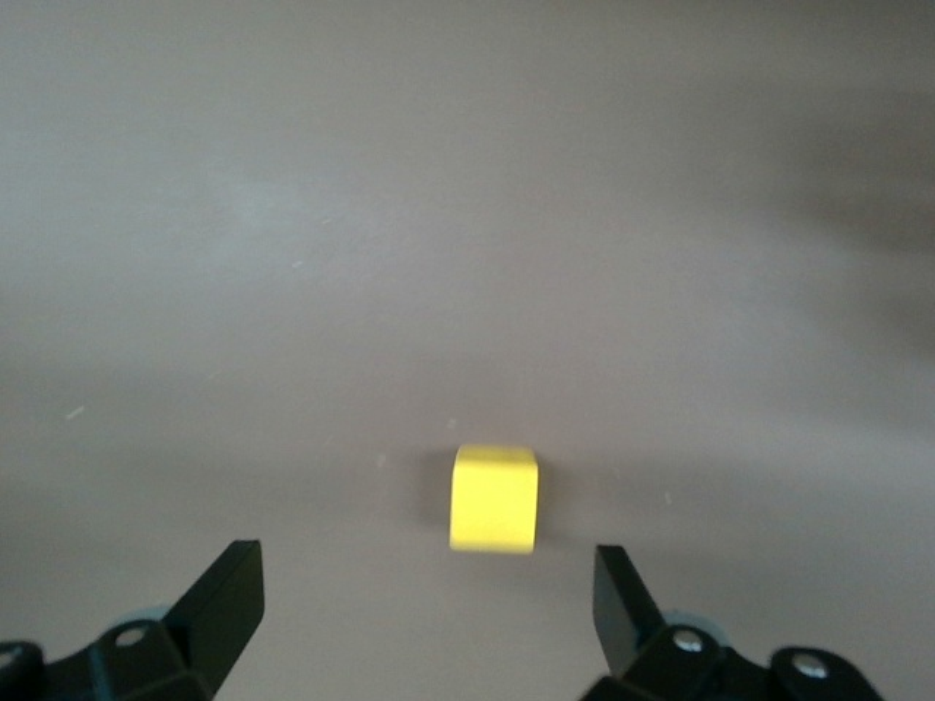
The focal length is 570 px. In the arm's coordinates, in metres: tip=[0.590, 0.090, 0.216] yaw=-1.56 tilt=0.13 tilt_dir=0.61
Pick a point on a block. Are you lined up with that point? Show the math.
Block: at (494, 478)
Going straight down, the gripper lands at: (475, 437)
Gap right in the picture ≈ 0.014 m
Gap up in the picture ≈ -0.015 m
Picture right, in the arm's axes = (cos(yaw), sin(yaw)) = (cos(-1.56), sin(-1.56)) = (0.011, -1.000)
Picture up, in the arm's axes = (-sin(yaw), cos(yaw)) = (1.000, 0.011)
Move = gap right · picture right + gap up · picture up = 0.014 · (0.011, -1.000) + (-0.015) · (1.000, 0.011) = (-0.015, -0.014) m
New position = tip + move = (0.590, 0.090) + (-0.015, -0.014) = (0.575, 0.076) m
Length of the move = √((-0.015)² + (-0.014)²) = 0.021 m
Lined up (within 0.02 m)? 0.021 ≥ 0.02, so no
